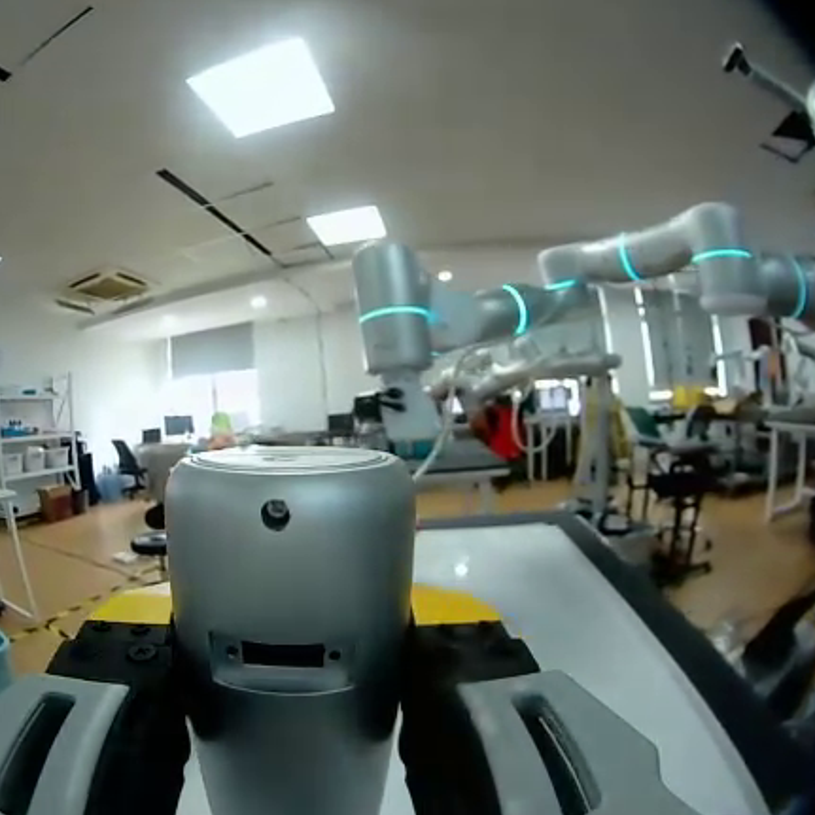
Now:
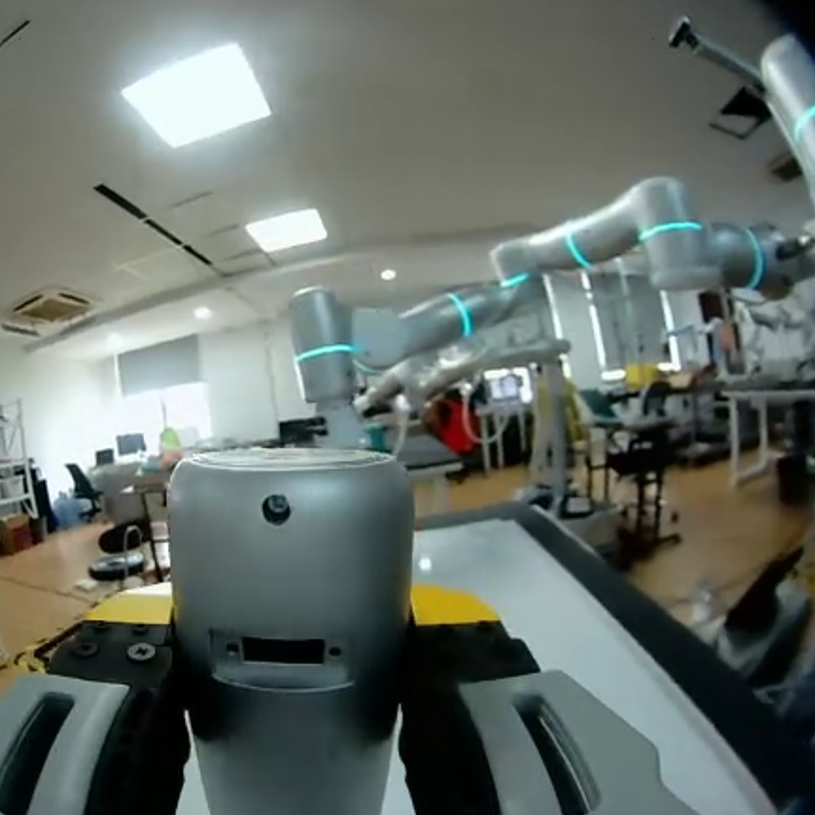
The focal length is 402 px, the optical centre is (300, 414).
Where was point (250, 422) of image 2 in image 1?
[300, 413]
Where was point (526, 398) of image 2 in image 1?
[574, 410]
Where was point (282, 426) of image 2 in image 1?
[331, 419]
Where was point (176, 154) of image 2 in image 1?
[239, 143]
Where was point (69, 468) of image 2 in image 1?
[115, 443]
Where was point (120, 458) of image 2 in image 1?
[167, 438]
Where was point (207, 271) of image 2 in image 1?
[265, 261]
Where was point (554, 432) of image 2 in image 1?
[599, 447]
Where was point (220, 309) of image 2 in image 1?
[276, 299]
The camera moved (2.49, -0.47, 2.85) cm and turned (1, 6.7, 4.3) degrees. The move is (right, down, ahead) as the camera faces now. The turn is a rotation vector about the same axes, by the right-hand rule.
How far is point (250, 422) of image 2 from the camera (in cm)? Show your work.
In image 1: (300, 413)
Lens distortion: small
Corrected for the turn = (300, 413) rotated by (-1, -6.7, -4.3) degrees = (253, 422)
Disparity in x = 253 - 250 = 3 px, too small to triangulate
Depth ≈ 506.1 cm
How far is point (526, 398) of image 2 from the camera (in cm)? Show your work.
In image 1: (574, 410)
Lens distortion: too large to triangulate
Depth ≈ 460.4 cm
